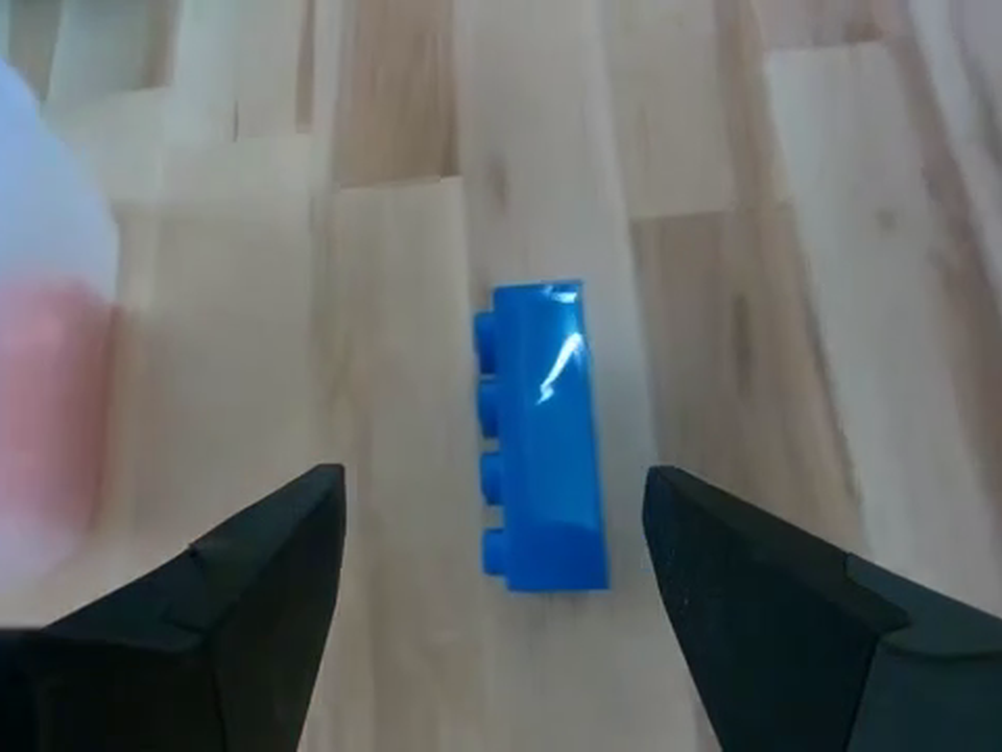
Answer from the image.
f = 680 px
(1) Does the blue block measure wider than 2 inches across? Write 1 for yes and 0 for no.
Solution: 0
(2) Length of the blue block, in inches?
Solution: 2.5 inches.
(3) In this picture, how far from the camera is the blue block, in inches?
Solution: 5.4 inches.
